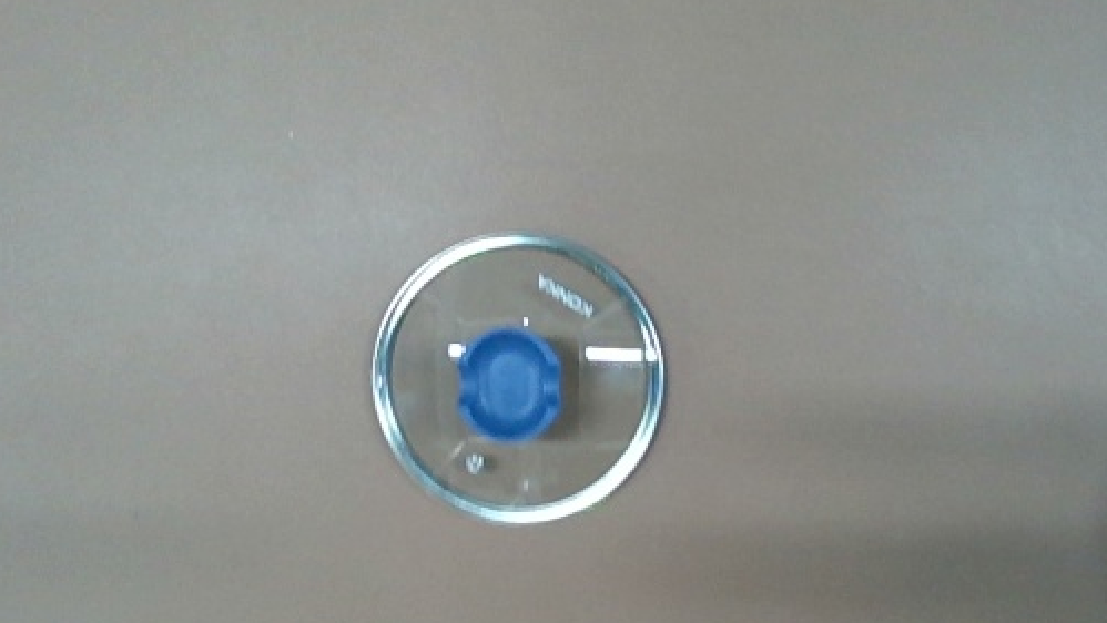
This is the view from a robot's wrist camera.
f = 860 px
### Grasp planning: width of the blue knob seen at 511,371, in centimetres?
The blue knob seen at 511,371: about 5.3 centimetres.

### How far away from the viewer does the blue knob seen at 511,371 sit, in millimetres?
It's roughly 464 millimetres from the lens.

